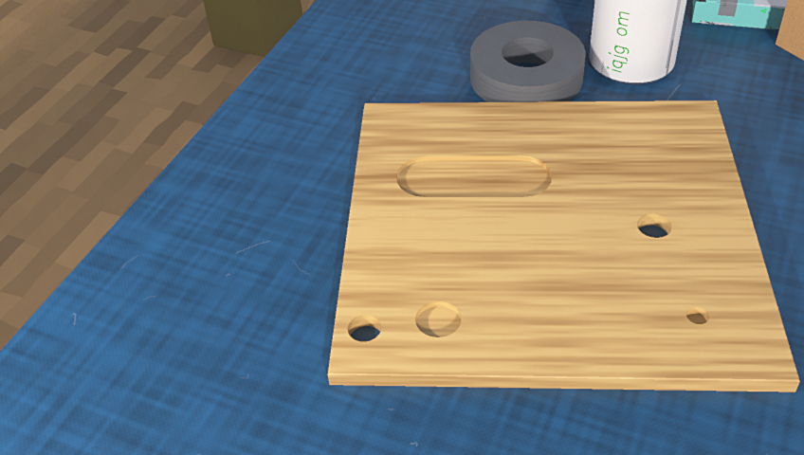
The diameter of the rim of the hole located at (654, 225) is 18 millimeters.
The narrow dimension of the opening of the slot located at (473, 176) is 34 millimeters.
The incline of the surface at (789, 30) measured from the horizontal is 90°.
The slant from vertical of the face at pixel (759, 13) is 0°.
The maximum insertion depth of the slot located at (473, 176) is 3 millimeters.
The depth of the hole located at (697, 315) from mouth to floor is 5 millimeters.
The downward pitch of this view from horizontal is 45°.
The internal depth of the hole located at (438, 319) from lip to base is 4 millimeters.
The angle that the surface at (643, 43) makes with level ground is 90°.
